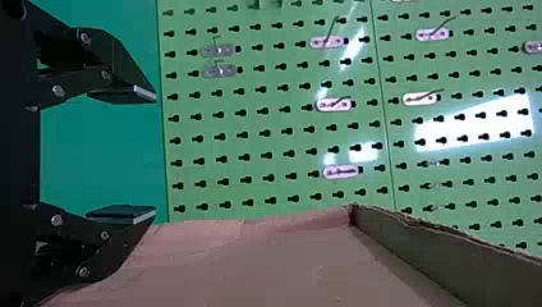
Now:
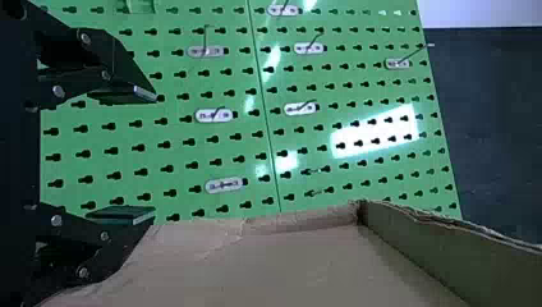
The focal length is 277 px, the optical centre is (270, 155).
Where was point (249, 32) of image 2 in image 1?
[370, 21]
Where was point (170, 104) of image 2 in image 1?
[293, 93]
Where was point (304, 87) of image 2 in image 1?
[425, 76]
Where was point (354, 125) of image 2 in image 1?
[480, 117]
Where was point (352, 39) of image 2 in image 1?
[483, 21]
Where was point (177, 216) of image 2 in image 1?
[297, 197]
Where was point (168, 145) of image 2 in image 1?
[290, 131]
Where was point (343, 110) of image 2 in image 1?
[467, 101]
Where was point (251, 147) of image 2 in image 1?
[367, 136]
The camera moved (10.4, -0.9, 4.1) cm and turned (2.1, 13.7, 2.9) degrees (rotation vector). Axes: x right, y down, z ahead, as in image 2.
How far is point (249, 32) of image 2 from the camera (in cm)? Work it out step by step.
Same point in image 1: (370, 21)
Lens distortion: small
Corrected for the turn = (370, 21) rotated by (-2.1, -13.7, -2.9) degrees = (293, 37)
Disparity in x = 293 - 249 = 44 px
Pixels from centre = 293 - 270 = 23 px
Depth = (focal length · move right - pixels from centre · move ahead) / disparity = (277 · 10.4 - 23 · 4.1) / 44 = (2880.8 - 94.3) / 44 = 2786.5 / 44 = 63.3 cm
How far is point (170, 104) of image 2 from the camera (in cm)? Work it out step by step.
Same point in image 1: (293, 93)
Lens distortion: small
Corrected for the turn = (293, 93) rotated by (-2.1, -13.7, -2.9) degrees = (224, 104)
Disparity in x = 224 - 170 = 54 px
Pixels from centre = 224 - 270 = -46 px
Depth = (focal length · move right - pixels from centre · move ahead) / disparity = (277 · 10.4 - (-46) · 4.1) / 54 = (2880.8 - (-188.6)) / 54 = 3069.4 / 54 = 56.8 cm
